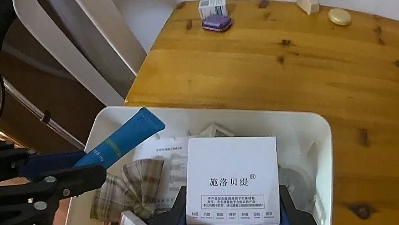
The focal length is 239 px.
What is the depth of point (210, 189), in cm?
10.4
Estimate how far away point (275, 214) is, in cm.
9.9
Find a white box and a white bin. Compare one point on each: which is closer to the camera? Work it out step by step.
White box: pixel (232, 181), depth ≈ 10.5 cm
White bin: pixel (322, 128), depth ≈ 25.8 cm
Compare the depths: 10.5 < 25.8
Closer: white box
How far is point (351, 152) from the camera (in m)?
0.32
